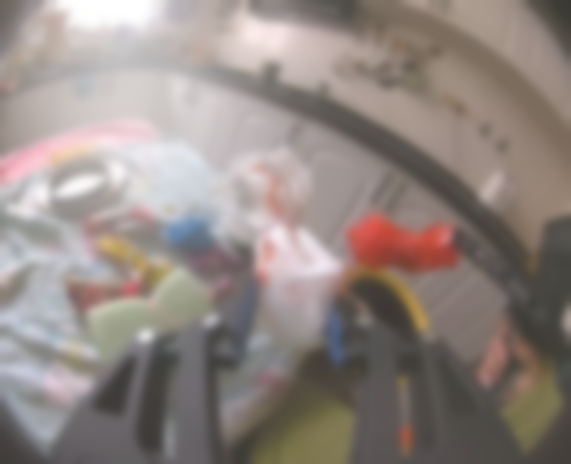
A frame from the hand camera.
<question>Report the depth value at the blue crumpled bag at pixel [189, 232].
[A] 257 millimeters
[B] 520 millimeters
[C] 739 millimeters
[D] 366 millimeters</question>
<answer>A</answer>
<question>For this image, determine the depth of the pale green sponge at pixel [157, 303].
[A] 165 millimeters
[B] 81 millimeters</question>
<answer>A</answer>
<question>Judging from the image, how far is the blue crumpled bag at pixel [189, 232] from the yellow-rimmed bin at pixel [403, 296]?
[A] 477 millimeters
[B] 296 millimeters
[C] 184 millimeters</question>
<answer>A</answer>
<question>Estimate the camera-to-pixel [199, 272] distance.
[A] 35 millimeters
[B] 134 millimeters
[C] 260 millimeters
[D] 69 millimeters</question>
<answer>C</answer>
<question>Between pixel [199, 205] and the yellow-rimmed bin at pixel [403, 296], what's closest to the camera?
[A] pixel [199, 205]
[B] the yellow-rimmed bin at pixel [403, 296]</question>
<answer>A</answer>
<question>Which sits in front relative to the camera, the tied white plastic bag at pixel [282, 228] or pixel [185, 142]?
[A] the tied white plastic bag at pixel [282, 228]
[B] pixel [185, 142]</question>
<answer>A</answer>
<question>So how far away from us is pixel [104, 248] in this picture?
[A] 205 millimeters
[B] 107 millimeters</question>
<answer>A</answer>
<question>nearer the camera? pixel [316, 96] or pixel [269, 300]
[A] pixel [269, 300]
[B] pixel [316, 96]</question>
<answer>A</answer>
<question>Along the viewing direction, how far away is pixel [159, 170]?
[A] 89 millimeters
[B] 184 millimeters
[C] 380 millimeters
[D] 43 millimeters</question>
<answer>C</answer>
